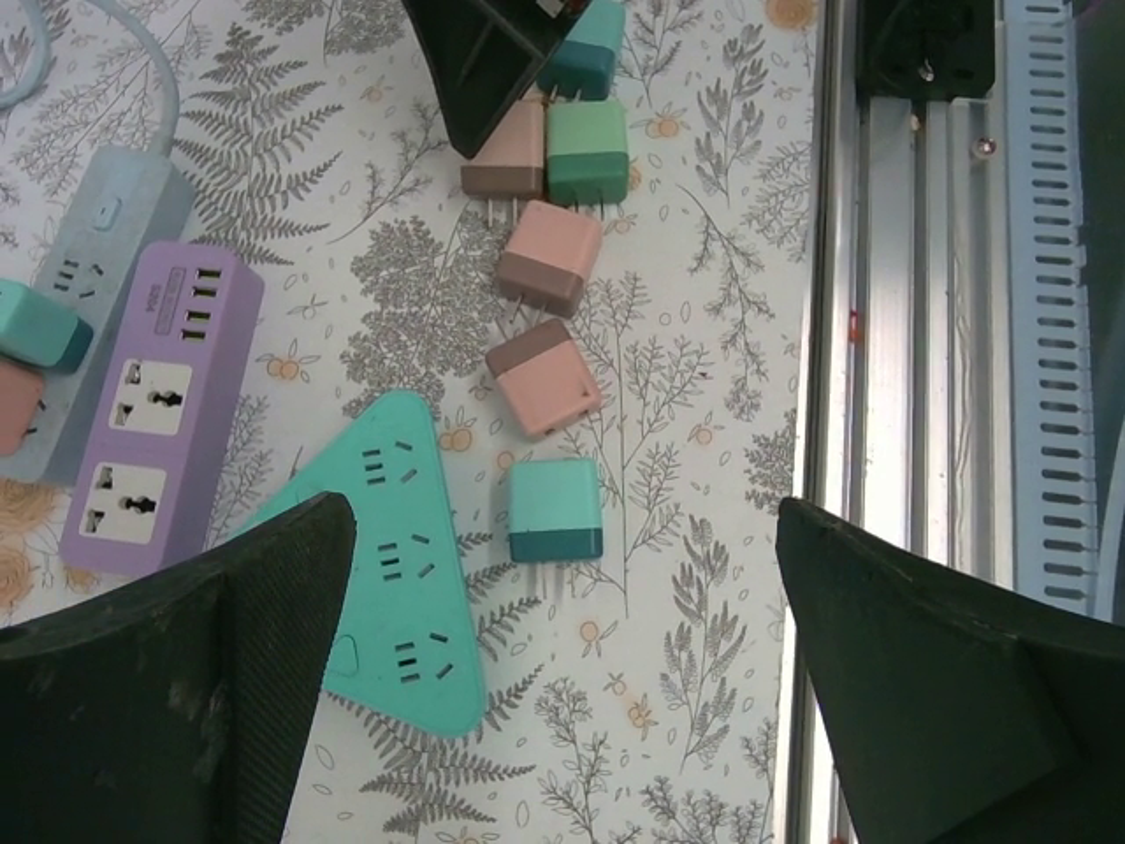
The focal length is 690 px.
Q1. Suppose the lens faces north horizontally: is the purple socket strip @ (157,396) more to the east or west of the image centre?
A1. west

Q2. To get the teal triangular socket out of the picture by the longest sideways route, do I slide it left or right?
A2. right

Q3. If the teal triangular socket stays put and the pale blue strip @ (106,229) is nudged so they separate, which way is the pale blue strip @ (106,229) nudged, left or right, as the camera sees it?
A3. left

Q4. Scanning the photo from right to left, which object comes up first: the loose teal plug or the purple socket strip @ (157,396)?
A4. the loose teal plug

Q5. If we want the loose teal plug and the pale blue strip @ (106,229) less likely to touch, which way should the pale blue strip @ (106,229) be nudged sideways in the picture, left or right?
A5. left

